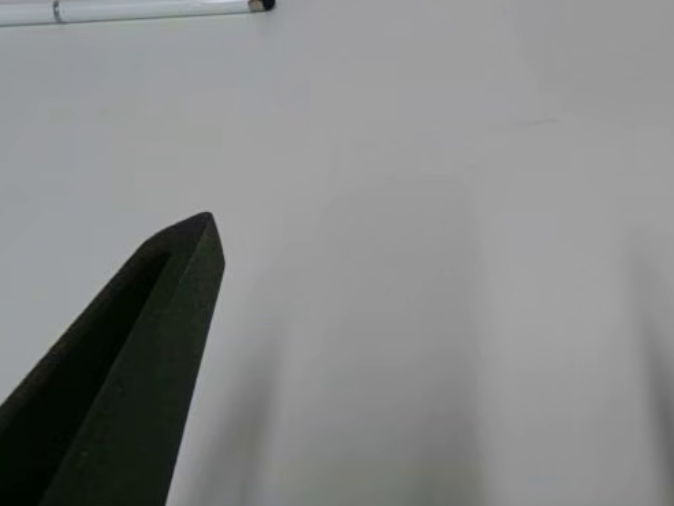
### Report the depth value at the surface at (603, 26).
~38.4 cm

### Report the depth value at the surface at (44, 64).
~41.0 cm

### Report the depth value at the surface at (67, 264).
~30.4 cm

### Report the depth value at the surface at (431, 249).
~28.4 cm

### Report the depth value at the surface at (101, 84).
~39.3 cm

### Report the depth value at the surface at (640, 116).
~32.7 cm

